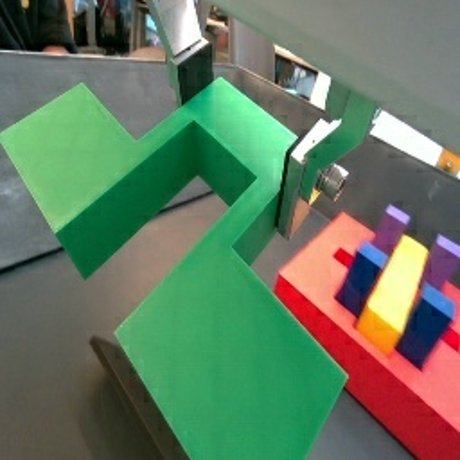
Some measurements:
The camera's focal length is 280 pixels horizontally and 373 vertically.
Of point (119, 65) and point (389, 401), point (119, 65) is higher.
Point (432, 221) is 8.2 cm above the table.
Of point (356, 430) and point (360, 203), point (360, 203) is higher.
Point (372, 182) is 8.7 cm above the table.
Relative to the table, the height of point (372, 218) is 4.1 cm.
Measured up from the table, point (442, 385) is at 5.4 cm.
